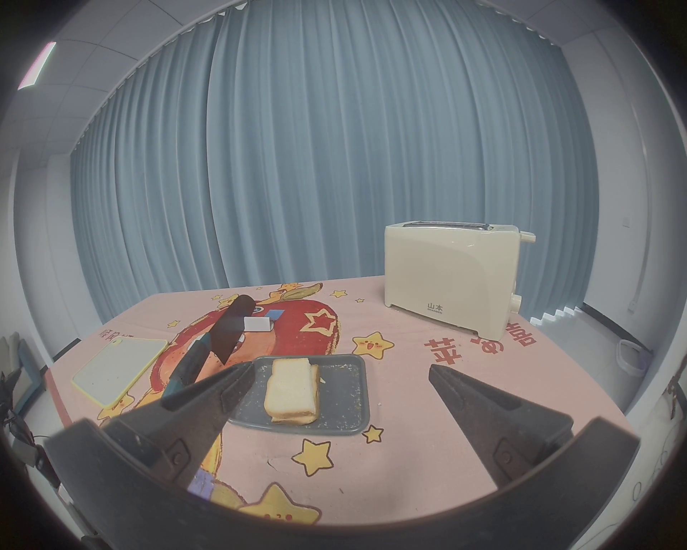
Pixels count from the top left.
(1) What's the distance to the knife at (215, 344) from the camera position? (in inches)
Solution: About 9.0 inches
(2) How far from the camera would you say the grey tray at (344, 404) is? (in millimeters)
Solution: About 175 millimeters
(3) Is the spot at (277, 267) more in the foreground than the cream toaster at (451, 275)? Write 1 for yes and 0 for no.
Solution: 0
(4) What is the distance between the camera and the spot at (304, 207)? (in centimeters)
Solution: About 94.4 centimeters
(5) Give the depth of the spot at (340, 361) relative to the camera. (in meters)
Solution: About 0.232 meters
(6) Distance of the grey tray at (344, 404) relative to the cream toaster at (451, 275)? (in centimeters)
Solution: About 22.1 centimeters
